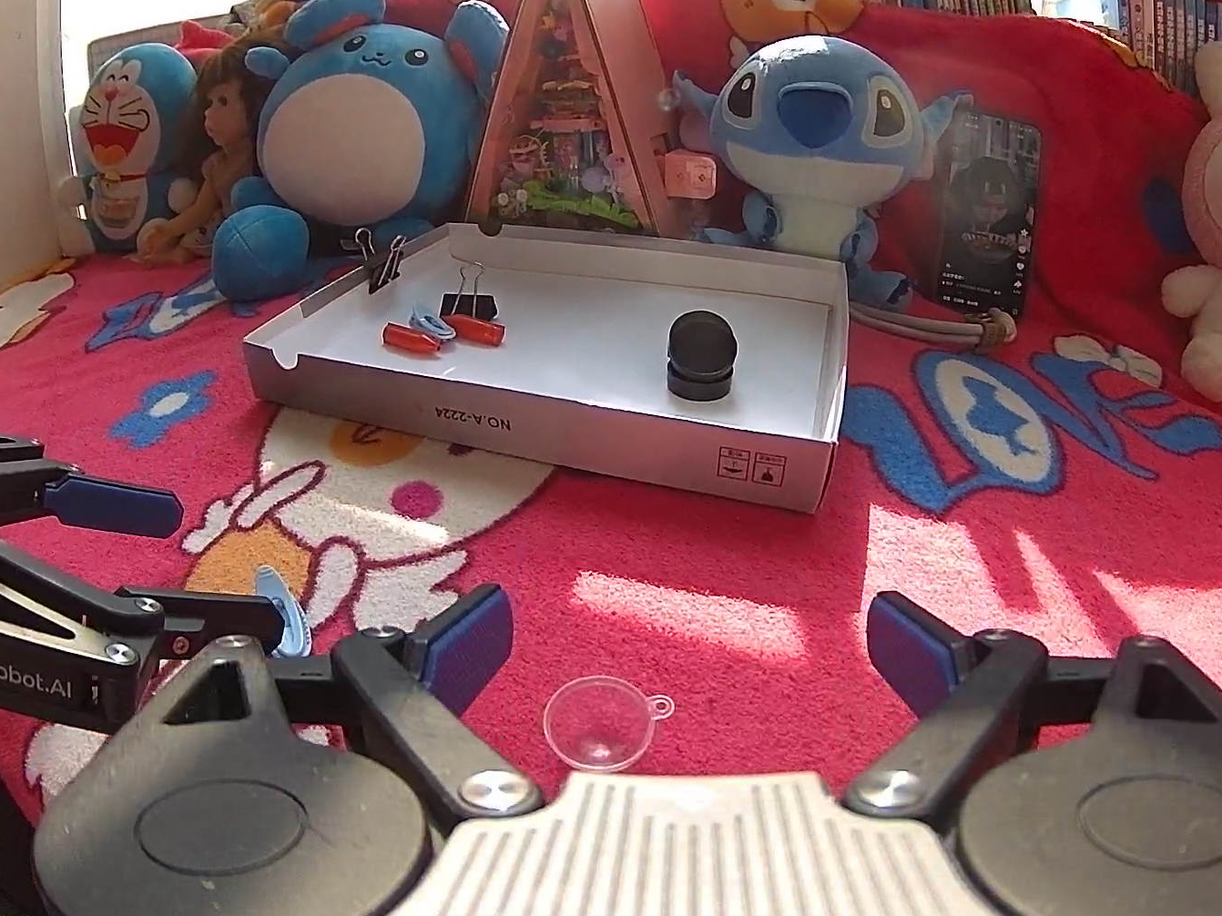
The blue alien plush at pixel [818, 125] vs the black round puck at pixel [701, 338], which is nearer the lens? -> black round puck
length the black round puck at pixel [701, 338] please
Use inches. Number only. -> 1.9
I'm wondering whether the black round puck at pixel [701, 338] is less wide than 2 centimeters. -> no
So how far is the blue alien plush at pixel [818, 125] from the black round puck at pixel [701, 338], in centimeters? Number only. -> 17.5
